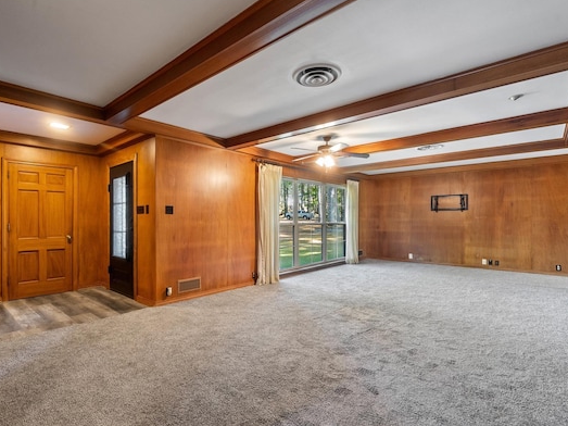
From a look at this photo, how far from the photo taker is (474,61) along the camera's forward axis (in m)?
2.56

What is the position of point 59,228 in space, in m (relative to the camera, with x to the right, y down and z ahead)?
(-3.54, 0.25, 4.83)

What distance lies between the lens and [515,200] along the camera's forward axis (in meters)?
7.08

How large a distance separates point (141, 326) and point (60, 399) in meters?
1.37

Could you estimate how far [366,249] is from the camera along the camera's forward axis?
9.06m

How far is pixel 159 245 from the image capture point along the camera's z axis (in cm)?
416

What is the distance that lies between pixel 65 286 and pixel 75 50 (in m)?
4.03

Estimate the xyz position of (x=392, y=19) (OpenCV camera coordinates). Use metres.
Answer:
(0.66, -1.19, 1.98)

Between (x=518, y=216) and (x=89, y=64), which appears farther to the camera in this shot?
(x=518, y=216)

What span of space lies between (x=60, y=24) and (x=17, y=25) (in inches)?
11.1

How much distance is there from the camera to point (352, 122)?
388cm

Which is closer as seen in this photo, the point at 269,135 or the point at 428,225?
the point at 269,135

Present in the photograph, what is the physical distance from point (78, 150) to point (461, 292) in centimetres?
646

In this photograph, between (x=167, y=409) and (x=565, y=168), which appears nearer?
(x=167, y=409)

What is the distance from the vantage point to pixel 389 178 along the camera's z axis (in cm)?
882

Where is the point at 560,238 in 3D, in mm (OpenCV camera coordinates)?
(5516, 510, 6590)

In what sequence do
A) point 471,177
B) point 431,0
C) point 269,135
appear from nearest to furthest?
point 431,0
point 269,135
point 471,177

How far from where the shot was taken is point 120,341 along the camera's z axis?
292cm

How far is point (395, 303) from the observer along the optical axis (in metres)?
4.38

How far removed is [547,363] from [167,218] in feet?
13.8

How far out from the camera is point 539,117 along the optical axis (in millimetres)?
3870

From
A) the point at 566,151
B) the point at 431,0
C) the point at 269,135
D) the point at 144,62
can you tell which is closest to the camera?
the point at 431,0

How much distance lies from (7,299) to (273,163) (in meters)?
4.64
